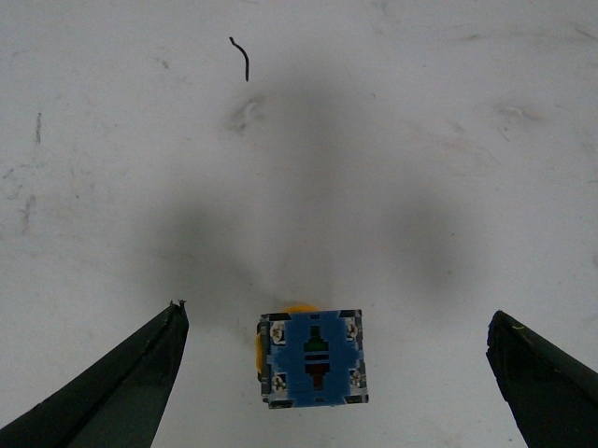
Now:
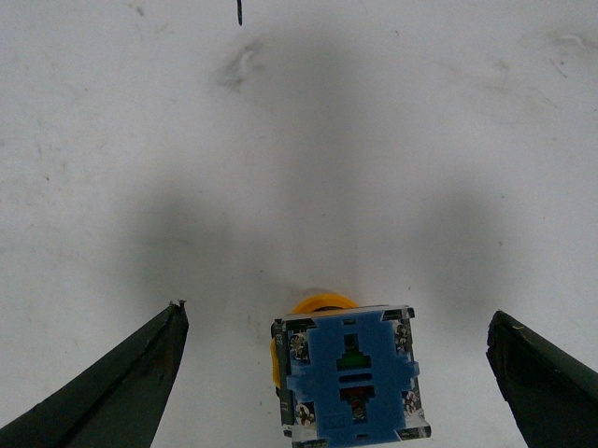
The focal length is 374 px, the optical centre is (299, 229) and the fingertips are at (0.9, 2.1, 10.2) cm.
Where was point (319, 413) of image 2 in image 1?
[289, 382]
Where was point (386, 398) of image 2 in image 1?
[338, 373]
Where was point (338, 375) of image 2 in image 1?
[304, 354]
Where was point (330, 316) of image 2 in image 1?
[302, 314]
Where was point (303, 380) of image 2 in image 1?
[278, 357]
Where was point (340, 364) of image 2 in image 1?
[306, 347]
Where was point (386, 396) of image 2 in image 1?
[338, 371]
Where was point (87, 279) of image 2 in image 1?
[104, 283]
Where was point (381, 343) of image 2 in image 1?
[337, 333]
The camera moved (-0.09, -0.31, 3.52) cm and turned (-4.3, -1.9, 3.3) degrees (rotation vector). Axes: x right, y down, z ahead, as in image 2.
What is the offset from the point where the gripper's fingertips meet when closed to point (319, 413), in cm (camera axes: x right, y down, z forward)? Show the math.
Match in image 1: (289, 382)
Lens distortion: small
Without the rotation = (289, 382) rotated by (4.3, 1.9, -3.3) degrees = (309, 350)
Parallax in y = 350 - 413 = -63 px
Pixels from centre = 350 - 229 = 121 px
Depth = (focal length * move down - pixels from centre * move ahead) / parallax = (374 * (-0.31) - 121 * 3.52) / (-63) = (-115.94 - 425.92) / (-63) = -541.86 / (-63) = 8.6 cm
Right of the camera = (x - centre x) * depth / focal length = (319 - 299) * 8.6 / 374 = 0.5 cm
Down from the camera = (y - centre y) * depth / focal length = (413 - 229) * 8.6 / 374 = 4.2 cm
From the fingertips = (right, down, depth) - fingertips = (0.5, 4.2, 8.6) - (0.9, 2.1, 10.2) = (-0.4, 2.1, -1.6) cm
Is that point where the fingertips would close? maybe
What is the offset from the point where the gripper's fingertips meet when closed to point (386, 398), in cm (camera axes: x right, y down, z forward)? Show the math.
Match in image 1: (338, 373)
Lens distortion: small
Without the rotation = (338, 373) rotated by (4.3, 1.9, -3.3) degrees = (357, 339)
Parallax in y = 339 - 398 = -59 px
Pixels from centre = 339 - 229 = 110 px
Depth = (focal length * move down - pixels from centre * move ahead) / parallax = (374 * (-0.31) - 110 * 3.52) / (-59) = (-115.94 - 387.2) / (-59) = -503.14 / (-59) = 8.5 cm
Right of the camera = (x - centre x) * depth / focal length = (386 - 299) * 8.5 / 374 = 2.0 cm
Down from the camera = (y - centre y) * depth / focal length = (398 - 229) * 8.5 / 374 = 3.8 cm
From the fingertips = (right, down, depth) - fingertips = (2.0, 3.8, 8.5) - (0.9, 2.1, 10.2) = (1.1, 1.7, -1.7) cm
Is that point where the fingertips would close? yes
